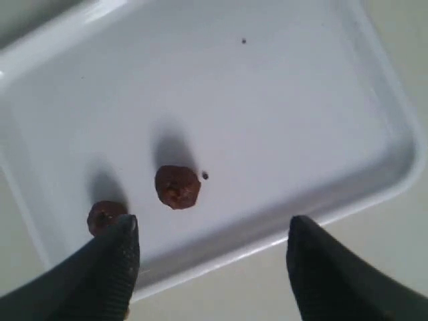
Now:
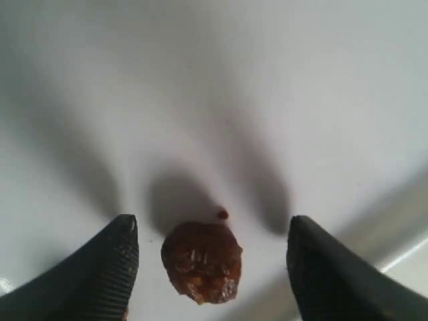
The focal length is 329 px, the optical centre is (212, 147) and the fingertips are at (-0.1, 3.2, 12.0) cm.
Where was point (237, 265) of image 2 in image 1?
[194, 183]
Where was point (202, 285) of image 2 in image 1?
[174, 195]
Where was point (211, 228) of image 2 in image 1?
[184, 168]
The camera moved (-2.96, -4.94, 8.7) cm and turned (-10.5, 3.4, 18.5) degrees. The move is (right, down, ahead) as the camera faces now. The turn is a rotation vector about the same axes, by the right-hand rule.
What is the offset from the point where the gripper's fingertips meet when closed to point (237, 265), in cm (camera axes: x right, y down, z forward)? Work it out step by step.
In image 1: (194, 183)
Lens distortion: small
Without the rotation = (194, 183) rotated by (10.5, -3.4, -18.5) degrees = (177, 131)
Disparity in y = 131 - 265 = -134 px
Pixels from centre = 131 - 147 = -16 px
Depth = (focal length * move down - pixels from centre * move ahead) / disparity = (329 * (-4.94) - (-16) * 8.7) / (-134) = (-1625.26 - (-139.2)) / (-134) = -1486.06 / (-134) = 11.1 cm
Right of the camera = (x - centre x) * depth / focal length = (237 - 212) * 11.1 / 329 = 0.8 cm
Down from the camera = (y - centre y) * depth / focal length = (265 - 147) * 11.1 / 329 = 4.0 cm
From the fingertips = (right, down, depth) - fingertips = (0.8, 4.0, 11.1) - (-0.1, 3.2, 12.0) = (0.9, 0.8, -0.9) cm
Between the fingers? yes
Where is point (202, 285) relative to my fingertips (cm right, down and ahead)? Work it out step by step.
In image 1: (174, 195)
Lens distortion: small
Without the rotation = (174, 195) rotated by (10.5, -3.4, -18.5) degrees = (163, 148)
Disparity in y = 148 - 285 = -137 px
Pixels from centre = 148 - 147 = 1 px
Depth = (focal length * move down - pixels from centre * move ahead) / disparity = (329 * (-4.94) - 1 * 8.7) / (-137) = (-1625.26 - 8.7) / (-137) = -1633.96 / (-137) = 11.9 cm
Right of the camera = (x - centre x) * depth / focal length = (202 - 212) * 11.9 / 329 = -0.4 cm
Down from the camera = (y - centre y) * depth / focal length = (285 - 147) * 11.9 / 329 = 5.0 cm
From the fingertips = (right, down, depth) - fingertips = (-0.4, 5.0, 11.9) - (-0.1, 3.2, 12.0) = (-0.3, 1.8, -0.1) cm
Between the fingers? maybe
